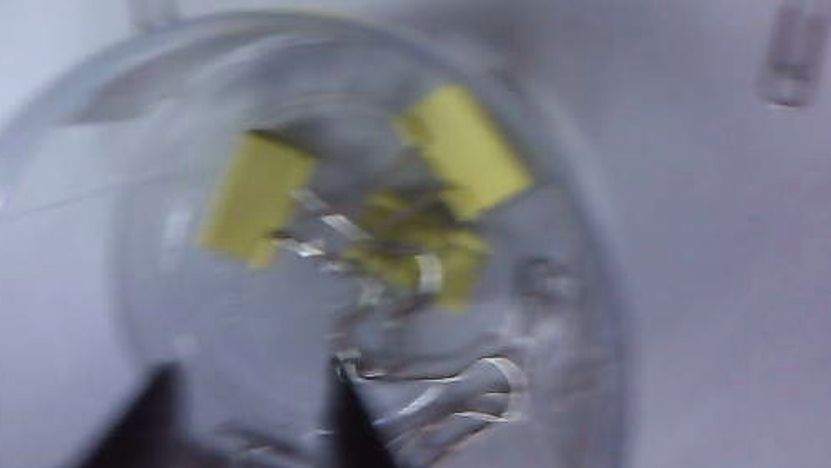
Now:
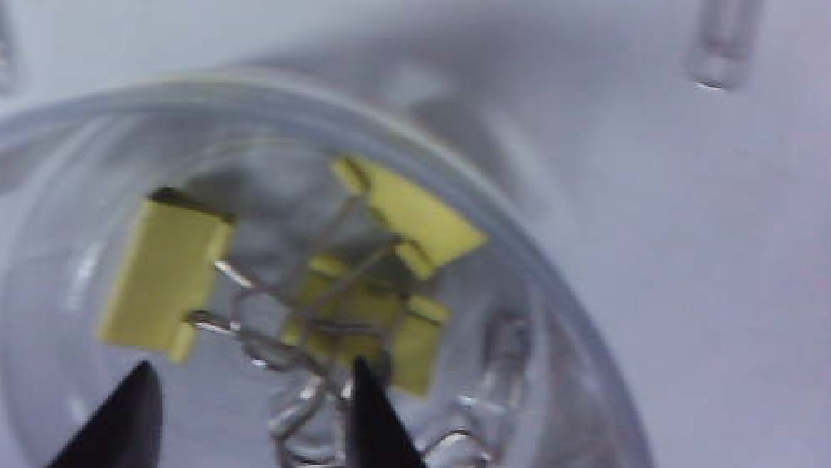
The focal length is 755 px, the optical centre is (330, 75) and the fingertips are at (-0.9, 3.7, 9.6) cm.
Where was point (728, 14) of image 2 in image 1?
[797, 41]
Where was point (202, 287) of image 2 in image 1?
[283, 208]
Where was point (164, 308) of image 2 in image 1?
[251, 224]
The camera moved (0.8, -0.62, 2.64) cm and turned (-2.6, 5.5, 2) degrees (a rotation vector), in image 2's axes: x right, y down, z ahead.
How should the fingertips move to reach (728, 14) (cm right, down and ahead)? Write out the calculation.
In image 1: (797, 41)
Lens distortion: small, but the point shifts too little to triangulate reliably
Depth by eye ≈ 13.4 cm
Right of the camera = (x - centre x) × depth / focal length = (728 - 330) × 13.4 / 755 = 7.1 cm
Down from the camera = (y - centre y) × depth / focal length = (14 - 75) × 13.4 / 755 = -1.1 cm
Offset = (right, down, depth) - fingertips = (7.1, -1.1, 13.4) - (-0.9, 3.7, 9.6) = (8.0, -4.8, 3.8) cm
If I closed now, would that point be between the fingertips? no
